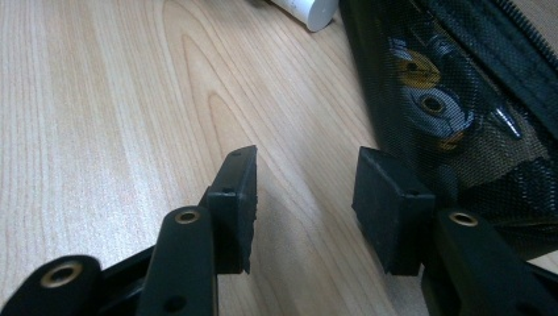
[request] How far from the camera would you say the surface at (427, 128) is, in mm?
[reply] 105 millimetres
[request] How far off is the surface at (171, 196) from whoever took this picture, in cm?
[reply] 11.9 centimetres
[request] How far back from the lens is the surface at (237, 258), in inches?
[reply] 3.0 inches
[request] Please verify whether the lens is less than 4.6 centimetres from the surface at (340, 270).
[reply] no
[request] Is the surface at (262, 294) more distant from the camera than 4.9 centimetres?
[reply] yes
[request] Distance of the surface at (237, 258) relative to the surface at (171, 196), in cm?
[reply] 5.6 centimetres
